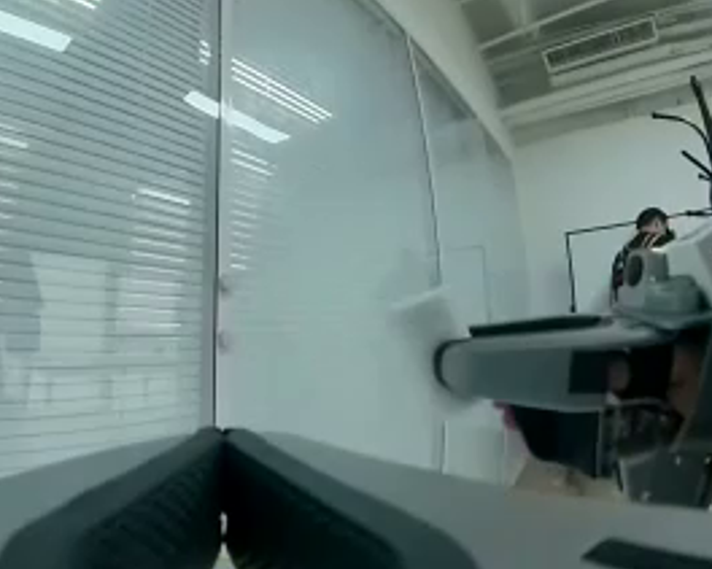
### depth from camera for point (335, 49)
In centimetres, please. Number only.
113.5

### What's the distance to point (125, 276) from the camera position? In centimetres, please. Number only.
53.7

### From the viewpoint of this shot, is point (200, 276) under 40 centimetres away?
no

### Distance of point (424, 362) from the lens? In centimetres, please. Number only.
21.6

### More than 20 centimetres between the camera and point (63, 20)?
yes

